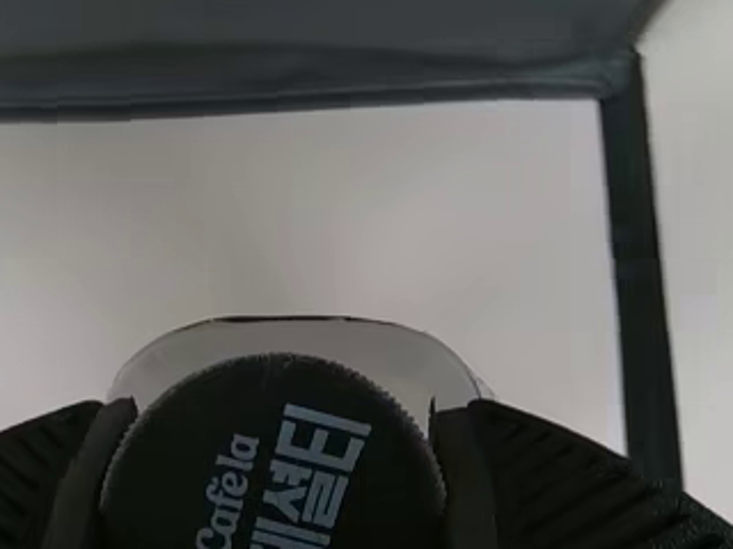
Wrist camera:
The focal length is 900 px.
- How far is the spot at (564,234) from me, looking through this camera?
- 0.329 m
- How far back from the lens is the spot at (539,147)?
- 0.338 m
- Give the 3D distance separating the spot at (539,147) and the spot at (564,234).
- 0.034 m
